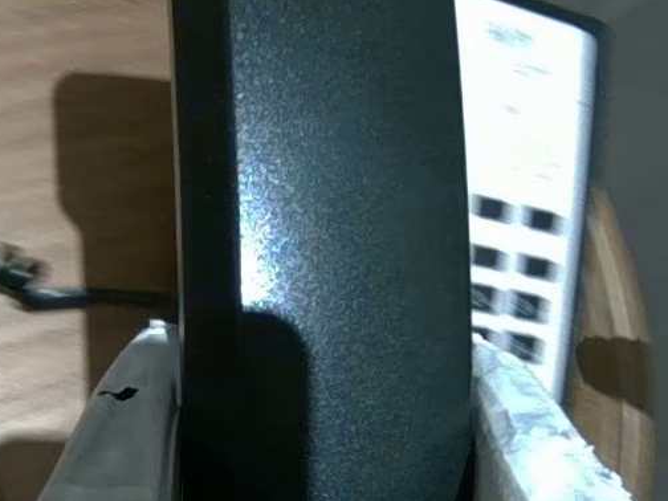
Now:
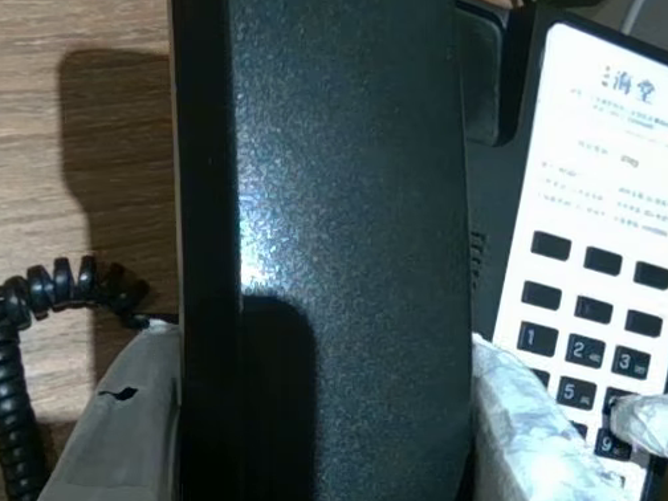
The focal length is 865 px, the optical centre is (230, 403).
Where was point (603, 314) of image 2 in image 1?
[498, 261]
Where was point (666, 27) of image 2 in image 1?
out of view
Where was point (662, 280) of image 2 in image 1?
[549, 223]
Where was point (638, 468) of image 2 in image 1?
hidden
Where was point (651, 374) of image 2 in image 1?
[550, 318]
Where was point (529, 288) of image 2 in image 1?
hidden
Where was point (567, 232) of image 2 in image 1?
hidden
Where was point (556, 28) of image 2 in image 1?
out of view
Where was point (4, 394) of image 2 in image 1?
out of view
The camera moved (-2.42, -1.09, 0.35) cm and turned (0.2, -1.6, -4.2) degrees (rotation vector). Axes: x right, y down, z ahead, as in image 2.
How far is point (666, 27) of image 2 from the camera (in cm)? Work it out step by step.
Same point in image 1: out of view, so can't triangulate
Depth by eye ~ 74.5 cm
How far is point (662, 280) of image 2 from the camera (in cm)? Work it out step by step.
Same point in image 1: (549, 223)
Lens distortion: small
Without the rotation = (549, 223) rotated by (-0.2, 1.6, 4.2) degrees = (589, 249)
Parallax in x = 589 - 662 = -73 px
Pixels from centre = 589 - 230 = 359 px
Depth = (focal length * move right - pixels from centre * move ahead) / parallax = (865 * (-2.42) - 359 * 0.35) / (-73) = (-2093.3 - 125.65) / (-73) = -2218.95 / (-73) = 30.4 cm
